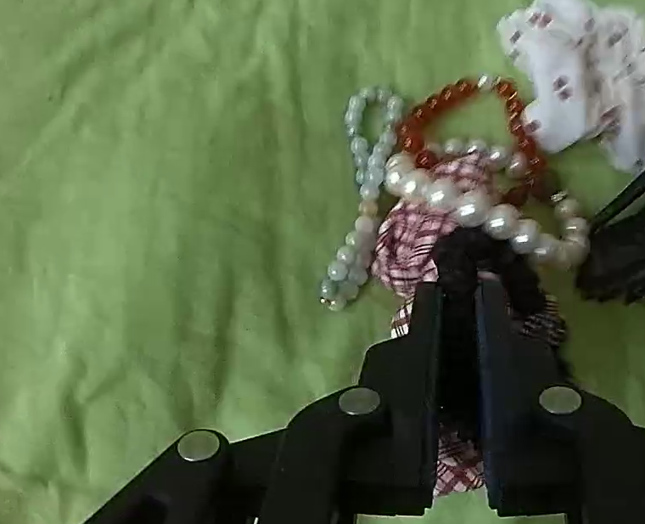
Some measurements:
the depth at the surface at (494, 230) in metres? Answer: ~0.135 meters
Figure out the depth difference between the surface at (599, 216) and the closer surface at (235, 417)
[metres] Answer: ~0.028 meters
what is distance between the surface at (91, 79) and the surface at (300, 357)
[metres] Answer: ~0.111 meters
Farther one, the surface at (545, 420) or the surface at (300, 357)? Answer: the surface at (300, 357)
